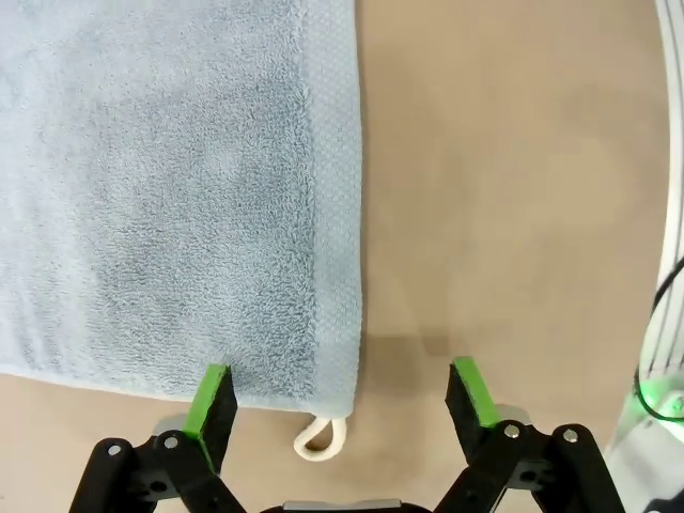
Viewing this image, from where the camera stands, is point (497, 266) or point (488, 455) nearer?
point (488, 455)

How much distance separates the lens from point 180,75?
0.403ft

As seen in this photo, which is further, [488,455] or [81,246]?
[81,246]

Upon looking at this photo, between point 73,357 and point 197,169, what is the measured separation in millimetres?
116

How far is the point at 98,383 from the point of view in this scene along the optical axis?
15.9 cm

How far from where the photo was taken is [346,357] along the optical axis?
0.495 ft

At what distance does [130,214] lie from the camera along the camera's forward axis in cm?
13.7

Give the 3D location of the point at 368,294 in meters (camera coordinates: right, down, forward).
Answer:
(0.010, 0.012, 0.144)

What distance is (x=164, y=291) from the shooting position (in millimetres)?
145

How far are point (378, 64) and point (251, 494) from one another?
20.7 cm

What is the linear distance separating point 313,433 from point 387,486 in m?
0.05

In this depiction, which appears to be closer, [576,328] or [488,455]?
[488,455]

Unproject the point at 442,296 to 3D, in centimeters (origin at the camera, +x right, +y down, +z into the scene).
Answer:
(3.9, 1.3, 14.4)

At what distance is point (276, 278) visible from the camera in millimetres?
143

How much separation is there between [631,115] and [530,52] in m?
0.05

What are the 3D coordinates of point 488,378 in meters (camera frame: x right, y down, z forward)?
(0.064, 0.050, 0.154)

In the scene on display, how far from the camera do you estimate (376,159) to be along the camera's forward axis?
131mm

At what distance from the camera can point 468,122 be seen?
0.13 m

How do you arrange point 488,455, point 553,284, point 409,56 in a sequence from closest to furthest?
1. point 488,455
2. point 409,56
3. point 553,284

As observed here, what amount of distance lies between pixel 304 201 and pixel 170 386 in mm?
103

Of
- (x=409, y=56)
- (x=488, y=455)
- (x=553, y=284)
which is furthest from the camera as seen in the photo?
(x=553, y=284)

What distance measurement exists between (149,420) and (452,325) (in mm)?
149

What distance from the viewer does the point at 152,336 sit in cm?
15.1
